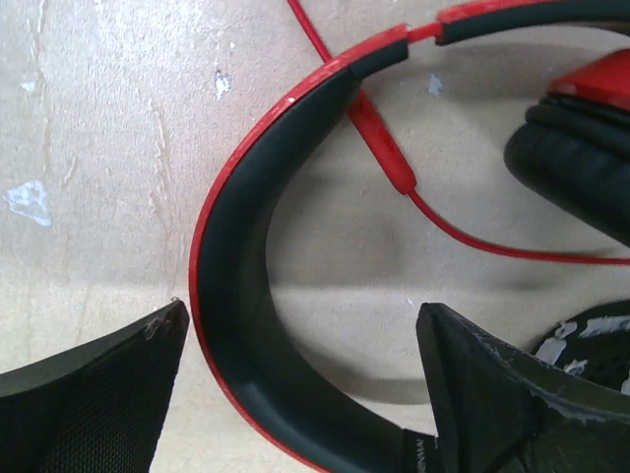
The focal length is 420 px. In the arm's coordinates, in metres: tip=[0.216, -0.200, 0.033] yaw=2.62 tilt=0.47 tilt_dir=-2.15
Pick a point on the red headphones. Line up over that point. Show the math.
Red headphones: at (626, 147)
Going straight down, the gripper lands at: (312, 280)
Gap right in the picture ≈ 0.067 m
Gap up in the picture ≈ 0.064 m
Picture right, in the arm's axes = (cos(yaw), sin(yaw)) = (cos(2.62), sin(2.62)) = (-0.867, 0.498)
Picture up, in the arm's axes = (-sin(yaw), cos(yaw)) = (-0.498, -0.867)
Move = gap right · picture right + gap up · picture up = 0.067 · (-0.867, 0.498) + 0.064 · (-0.498, -0.867) = (-0.090, -0.022) m
Goal = tip + move = (0.216, -0.200) + (-0.090, -0.022) = (0.126, -0.222) m
Length of the move = √((-0.090)² + (-0.022)²) = 0.093 m
Lined up to begin with (within 0.02 m)? 0.093 ≥ 0.02, so no
